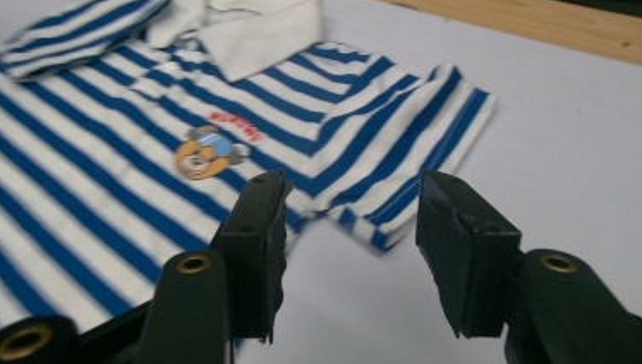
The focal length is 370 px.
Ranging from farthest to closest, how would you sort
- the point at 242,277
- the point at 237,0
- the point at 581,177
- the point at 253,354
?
the point at 237,0 → the point at 581,177 → the point at 253,354 → the point at 242,277

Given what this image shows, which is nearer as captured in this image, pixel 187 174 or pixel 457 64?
pixel 187 174

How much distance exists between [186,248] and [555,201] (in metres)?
0.169

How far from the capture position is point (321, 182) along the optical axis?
0.181m

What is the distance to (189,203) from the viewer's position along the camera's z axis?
0.178 m

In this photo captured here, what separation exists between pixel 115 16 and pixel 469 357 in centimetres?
30.6

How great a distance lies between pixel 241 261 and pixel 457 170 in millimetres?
144

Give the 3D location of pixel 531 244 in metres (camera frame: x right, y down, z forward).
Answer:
(0.090, 0.027, 0.160)

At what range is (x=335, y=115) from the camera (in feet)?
0.675

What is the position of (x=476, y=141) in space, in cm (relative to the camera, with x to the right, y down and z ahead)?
(8.2, -2.1, 19.6)

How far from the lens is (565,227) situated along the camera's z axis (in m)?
0.164

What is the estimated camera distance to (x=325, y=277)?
0.155 meters

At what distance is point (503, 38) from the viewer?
9.80 inches

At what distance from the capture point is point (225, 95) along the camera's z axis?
0.734 feet

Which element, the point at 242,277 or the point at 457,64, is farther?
the point at 457,64

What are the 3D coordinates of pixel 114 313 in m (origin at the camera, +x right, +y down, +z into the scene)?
(-0.083, 0.053, 0.149)

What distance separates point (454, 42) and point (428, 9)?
0.080 meters

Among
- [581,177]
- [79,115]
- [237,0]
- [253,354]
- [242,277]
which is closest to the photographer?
[242,277]

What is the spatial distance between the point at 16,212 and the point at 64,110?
72 mm

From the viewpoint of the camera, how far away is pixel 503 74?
22.7 centimetres

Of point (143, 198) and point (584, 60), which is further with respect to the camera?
point (584, 60)

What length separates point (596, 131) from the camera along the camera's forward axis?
7.73 inches

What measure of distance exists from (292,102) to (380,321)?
131 mm
